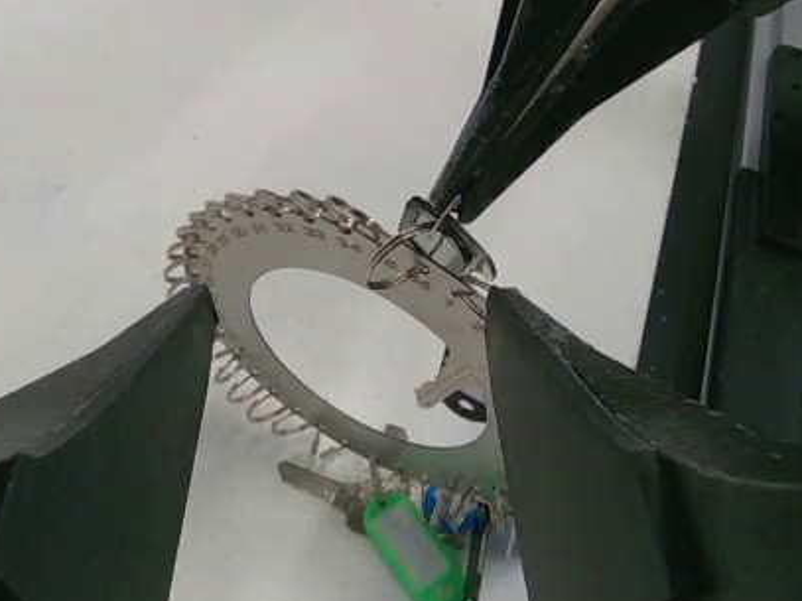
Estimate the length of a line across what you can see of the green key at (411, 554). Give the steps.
True size ≈ 2.2 cm
Edge pixels: (392, 572), (437, 532)
Size in the image = √((437 − 392)² + (572 − 532)²) = 60 px
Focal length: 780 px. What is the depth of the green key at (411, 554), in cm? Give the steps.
Distance from the camera = focal length × true size ÷ size in the image = 780 × 2.2 ÷ 60 = 28.6 cm
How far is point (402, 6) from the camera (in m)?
0.54
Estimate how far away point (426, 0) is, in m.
0.55
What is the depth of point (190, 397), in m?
0.13
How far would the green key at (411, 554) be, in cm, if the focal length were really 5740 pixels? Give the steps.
Distance from the camera = focal length × true size ÷ size in the image = 5740 × 2.2 ÷ 60 = 210.5 cm
